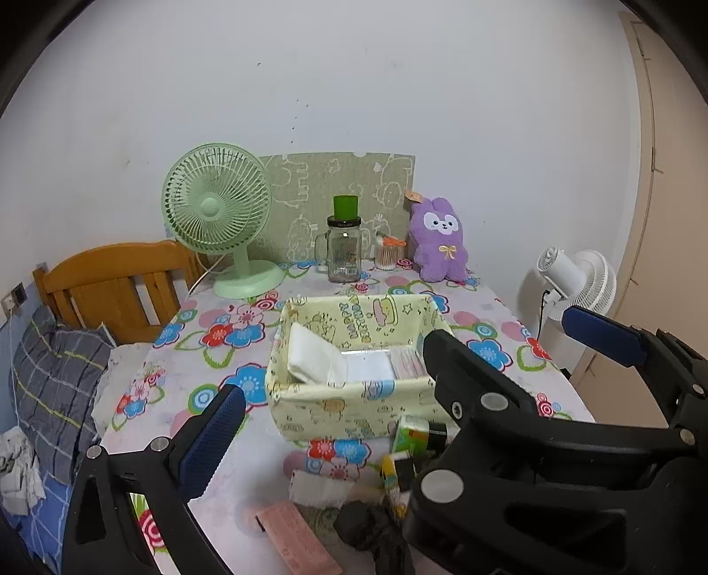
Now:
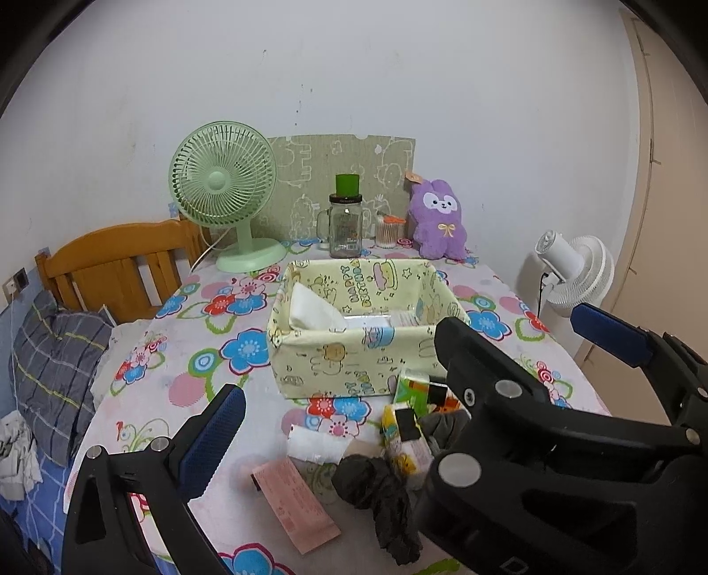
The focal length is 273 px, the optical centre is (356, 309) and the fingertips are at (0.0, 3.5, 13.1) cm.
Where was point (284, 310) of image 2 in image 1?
[282, 356]
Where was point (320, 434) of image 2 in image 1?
[321, 477]
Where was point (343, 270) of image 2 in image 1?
[342, 307]
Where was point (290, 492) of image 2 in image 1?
[294, 535]
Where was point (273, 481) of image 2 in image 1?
[277, 523]
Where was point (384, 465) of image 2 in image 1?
[383, 513]
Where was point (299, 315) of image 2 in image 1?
[298, 361]
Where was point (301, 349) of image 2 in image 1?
[300, 403]
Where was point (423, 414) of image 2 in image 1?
[422, 461]
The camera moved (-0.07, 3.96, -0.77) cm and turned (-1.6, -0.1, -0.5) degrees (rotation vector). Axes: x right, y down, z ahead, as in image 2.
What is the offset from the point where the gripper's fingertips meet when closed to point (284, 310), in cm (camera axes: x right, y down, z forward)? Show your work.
Same point in image 1: (282, 356)
Lens distortion: small
Without the rotation = (282, 356) rotated by (1.6, 0.1, 0.5) degrees = (282, 348)
Shift in y = 348 - 310 = 38 px
Pixels from centre = 348 - 309 = 39 px
Depth = (focal length · move down - pixels from centre · move ahead) / shift = (273 · 3.96 - 39 · (-0.77)) / 38 = (1081.08 - (-30.03)) / 38 = 1111.11 / 38 = 29.2 cm
Right of the camera ≈ -7.9 cm
Down from the camera ≈ 0.1 cm
Offset = (right, down, depth) - fingertips = (-7.9, 0.1, 29.2) - (0.0, 3.5, 13.1) = (-7.9, -3.4, 16.1) cm
Would the fingertips close on that exact spot? no
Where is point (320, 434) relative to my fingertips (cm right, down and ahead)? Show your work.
Same point in image 1: (321, 477)
Lens distortion: too large to triangulate
Estimated depth ≈ 23.6 cm
Right of the camera ≈ -3.4 cm
Down from the camera ≈ 11.8 cm
Offset = (right, down, depth) - fingertips = (-3.4, 11.8, 23.6) - (0.0, 3.5, 13.1) = (-3.4, 8.3, 10.5) cm
Would the fingertips close on that exact spot? no
